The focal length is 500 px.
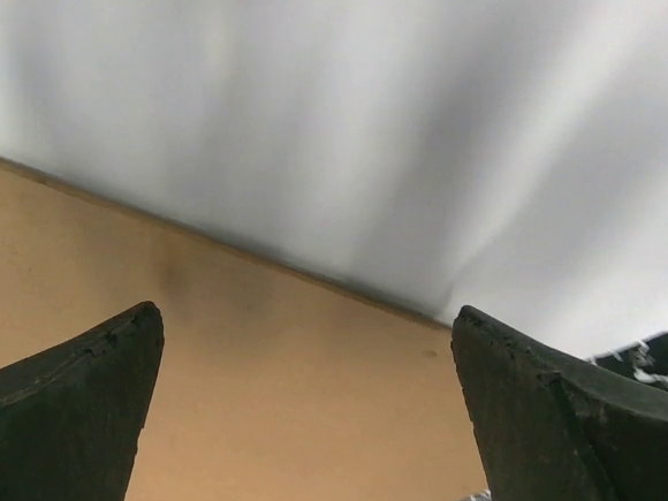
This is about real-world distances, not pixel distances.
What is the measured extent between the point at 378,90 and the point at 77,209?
85 mm

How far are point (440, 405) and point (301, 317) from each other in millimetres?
82

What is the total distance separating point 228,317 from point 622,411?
12.2 cm

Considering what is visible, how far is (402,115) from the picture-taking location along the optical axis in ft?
0.370

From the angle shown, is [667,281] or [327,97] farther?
[667,281]

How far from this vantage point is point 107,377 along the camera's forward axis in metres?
0.107

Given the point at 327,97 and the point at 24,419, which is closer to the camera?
the point at 24,419

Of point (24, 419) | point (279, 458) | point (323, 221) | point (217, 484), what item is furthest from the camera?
point (217, 484)

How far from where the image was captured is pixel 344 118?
0.113 m

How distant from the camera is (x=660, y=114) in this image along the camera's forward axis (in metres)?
0.112

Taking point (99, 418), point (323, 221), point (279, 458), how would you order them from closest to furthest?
point (99, 418), point (323, 221), point (279, 458)

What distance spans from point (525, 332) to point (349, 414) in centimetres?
8.6

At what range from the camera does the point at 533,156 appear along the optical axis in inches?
4.74

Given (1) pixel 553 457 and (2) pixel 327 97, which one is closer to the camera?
(1) pixel 553 457

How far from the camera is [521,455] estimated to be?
0.333 ft

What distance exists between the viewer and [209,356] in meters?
0.186

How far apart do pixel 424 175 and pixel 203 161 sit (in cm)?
5.5

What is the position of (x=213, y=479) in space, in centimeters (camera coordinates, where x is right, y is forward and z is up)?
(-7.0, 28.4, -13.3)

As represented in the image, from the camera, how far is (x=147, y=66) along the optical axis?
4.11 inches

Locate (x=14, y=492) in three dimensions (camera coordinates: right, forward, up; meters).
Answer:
(-0.049, 0.073, -0.037)

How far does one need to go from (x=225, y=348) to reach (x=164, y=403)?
5.7cm

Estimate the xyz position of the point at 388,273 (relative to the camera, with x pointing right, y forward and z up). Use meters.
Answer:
(0.016, 0.152, -0.007)

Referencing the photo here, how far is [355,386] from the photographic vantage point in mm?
200
